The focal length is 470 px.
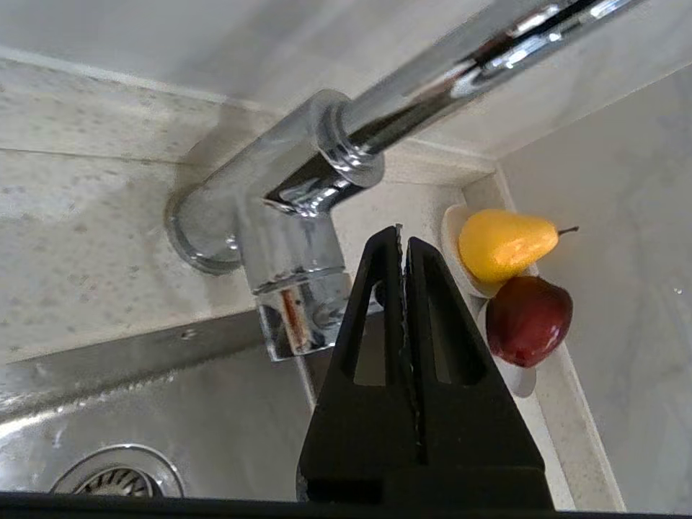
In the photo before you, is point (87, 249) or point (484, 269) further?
point (484, 269)

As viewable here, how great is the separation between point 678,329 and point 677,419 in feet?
0.30

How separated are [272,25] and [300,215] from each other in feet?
0.27

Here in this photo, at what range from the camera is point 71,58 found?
186 millimetres

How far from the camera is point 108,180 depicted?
0.769ft

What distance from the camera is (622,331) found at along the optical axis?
49.1 centimetres

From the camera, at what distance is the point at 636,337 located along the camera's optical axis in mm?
482

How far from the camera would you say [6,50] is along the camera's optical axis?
0.17 m

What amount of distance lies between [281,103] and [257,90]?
0.82 inches

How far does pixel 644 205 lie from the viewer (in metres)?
0.47

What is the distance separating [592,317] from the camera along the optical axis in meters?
0.51

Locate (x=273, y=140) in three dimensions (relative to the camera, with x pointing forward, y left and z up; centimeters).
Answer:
(21.5, 3.3, 5.4)

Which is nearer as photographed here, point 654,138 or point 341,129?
point 341,129

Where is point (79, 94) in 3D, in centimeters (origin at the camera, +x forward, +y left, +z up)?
(19.9, 11.2, 7.0)

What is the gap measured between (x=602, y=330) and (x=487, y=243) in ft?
0.54

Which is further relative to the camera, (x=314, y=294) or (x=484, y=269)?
(x=484, y=269)

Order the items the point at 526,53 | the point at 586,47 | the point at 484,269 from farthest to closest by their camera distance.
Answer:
the point at 484,269 > the point at 586,47 > the point at 526,53

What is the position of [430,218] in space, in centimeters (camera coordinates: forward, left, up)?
(50.3, -9.1, 4.4)

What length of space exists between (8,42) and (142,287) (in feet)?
0.36

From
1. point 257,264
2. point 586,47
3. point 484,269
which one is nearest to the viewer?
point 257,264

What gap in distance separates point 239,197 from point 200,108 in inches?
2.00

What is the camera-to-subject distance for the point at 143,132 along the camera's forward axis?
9.11 inches

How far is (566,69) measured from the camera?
1.230 feet
